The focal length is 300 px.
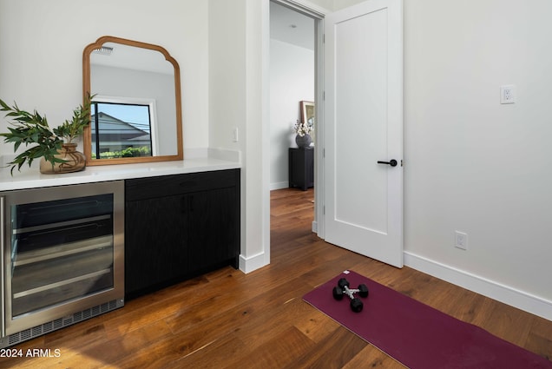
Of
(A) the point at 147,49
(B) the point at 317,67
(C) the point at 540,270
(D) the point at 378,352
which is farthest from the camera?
(B) the point at 317,67

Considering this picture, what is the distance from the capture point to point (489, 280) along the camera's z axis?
6.85 ft

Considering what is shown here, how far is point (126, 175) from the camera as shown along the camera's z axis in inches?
73.9

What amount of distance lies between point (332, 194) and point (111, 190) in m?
1.97

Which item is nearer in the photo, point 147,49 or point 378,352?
point 378,352

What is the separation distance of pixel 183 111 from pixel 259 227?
4.18ft

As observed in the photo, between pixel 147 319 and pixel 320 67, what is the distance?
8.87 ft

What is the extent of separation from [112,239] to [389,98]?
2309mm

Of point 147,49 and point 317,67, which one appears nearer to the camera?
point 147,49

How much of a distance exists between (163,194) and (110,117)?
31.8 inches

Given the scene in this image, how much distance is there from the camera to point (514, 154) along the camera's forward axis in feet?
6.30

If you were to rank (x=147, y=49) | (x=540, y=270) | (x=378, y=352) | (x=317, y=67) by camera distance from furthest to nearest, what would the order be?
(x=317, y=67)
(x=147, y=49)
(x=540, y=270)
(x=378, y=352)

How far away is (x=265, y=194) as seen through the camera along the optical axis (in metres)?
2.53

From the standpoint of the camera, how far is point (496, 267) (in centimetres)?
205

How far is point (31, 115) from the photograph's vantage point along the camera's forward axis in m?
1.76

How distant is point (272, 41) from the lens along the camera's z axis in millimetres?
5680

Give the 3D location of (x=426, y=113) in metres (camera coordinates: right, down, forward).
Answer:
(1.19, -0.56, 2.35)

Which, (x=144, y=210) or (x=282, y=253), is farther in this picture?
(x=282, y=253)

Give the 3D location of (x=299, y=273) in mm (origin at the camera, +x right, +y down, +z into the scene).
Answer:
(197, 735, 2437)

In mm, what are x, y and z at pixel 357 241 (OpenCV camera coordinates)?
(772, 545, 2816)

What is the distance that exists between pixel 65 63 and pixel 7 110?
1.86 ft

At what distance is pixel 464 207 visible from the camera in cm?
218

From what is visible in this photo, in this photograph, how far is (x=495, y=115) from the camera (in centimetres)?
198
